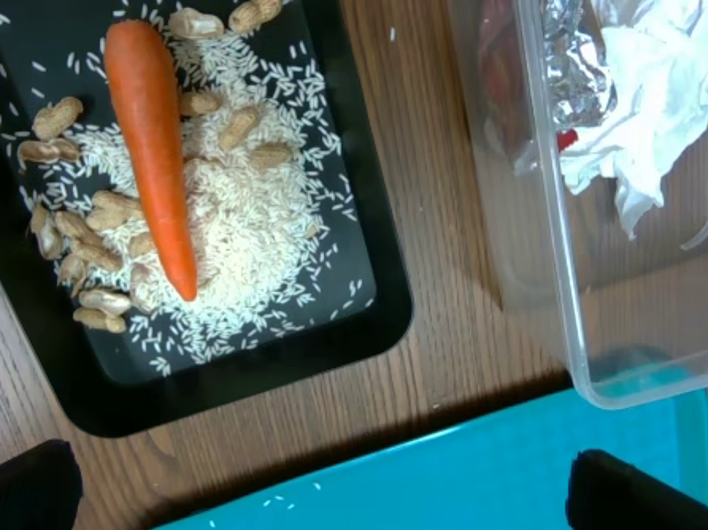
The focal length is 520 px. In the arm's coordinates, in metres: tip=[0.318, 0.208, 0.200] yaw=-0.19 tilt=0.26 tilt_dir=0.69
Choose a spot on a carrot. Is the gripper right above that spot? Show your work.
Carrot: at (138, 57)
Where the gripper would land: (264, 257)
Gap right in the picture ≈ -0.055 m
Gap up in the picture ≈ 0.097 m
Picture right, in the arm's axes = (cos(yaw), sin(yaw)) = (cos(-0.19), sin(-0.19)) = (0.982, -0.189)
Picture up, in the arm's axes = (-sin(yaw), cos(yaw)) = (0.189, 0.982)
Move = gap right × picture right + gap up × picture up = -0.055 × (0.982, -0.189) + 0.097 × (0.189, 0.982) = (-0.036, 0.106) m
Target = tip + move = (0.318, 0.208) + (-0.036, 0.106) = (0.282, 0.314) m
Distance to move = √((-0.036)² + 0.106²) = 0.112 m
Lined up (within 0.02 m)? 0.112 ≥ 0.02, so no
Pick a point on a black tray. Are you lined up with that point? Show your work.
Black tray: at (118, 402)
Where the gripper would land: (264, 257)
Gap right in the picture ≈ -0.084 m
Gap up in the picture ≈ -0.080 m
Picture right, in the arm's axes = (cos(yaw), sin(yaw)) = (cos(-0.19), sin(-0.19)) = (0.982, -0.189)
Picture up, in the arm's axes = (-sin(yaw), cos(yaw)) = (0.189, 0.982)
Move = gap right × picture right + gap up × picture up = -0.084 × (0.982, -0.189) + (-0.080) × (0.189, 0.982) = (-0.098, -0.063) m
Target = tip + move = (0.318, 0.208) + (-0.098, -0.063) = (0.220, 0.145) m
Distance to move = √((-0.098)² + (-0.063)²) = 0.117 m
Lined up (within 0.02 m)? 0.117 ≥ 0.02, so no
